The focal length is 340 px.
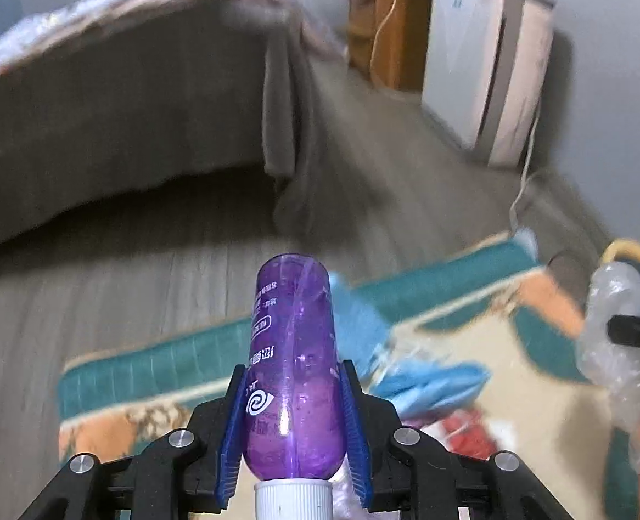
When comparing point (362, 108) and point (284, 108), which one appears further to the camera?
point (362, 108)

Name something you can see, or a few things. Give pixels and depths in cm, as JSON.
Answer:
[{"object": "white ribbed cap", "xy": [293, 508], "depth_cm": 6.7}]

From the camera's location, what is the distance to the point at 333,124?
1.105 meters

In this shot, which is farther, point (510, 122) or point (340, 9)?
point (340, 9)

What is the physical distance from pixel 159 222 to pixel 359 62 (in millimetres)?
1307

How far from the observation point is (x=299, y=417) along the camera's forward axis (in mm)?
89

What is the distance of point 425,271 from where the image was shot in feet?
1.048

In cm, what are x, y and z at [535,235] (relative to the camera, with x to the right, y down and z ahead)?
(56.0, -7.5, 74.9)

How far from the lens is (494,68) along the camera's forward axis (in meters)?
0.737

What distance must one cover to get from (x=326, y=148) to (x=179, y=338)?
32.42 inches

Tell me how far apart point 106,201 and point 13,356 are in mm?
495

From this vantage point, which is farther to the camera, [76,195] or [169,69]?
[76,195]

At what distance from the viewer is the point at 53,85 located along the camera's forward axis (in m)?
0.430

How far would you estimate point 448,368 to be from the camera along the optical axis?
8.45 inches

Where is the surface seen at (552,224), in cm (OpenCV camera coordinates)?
(66.0, -11.7, 79.1)

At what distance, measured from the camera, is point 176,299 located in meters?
0.584

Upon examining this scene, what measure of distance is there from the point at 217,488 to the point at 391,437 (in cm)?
4.3

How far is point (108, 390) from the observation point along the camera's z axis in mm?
224
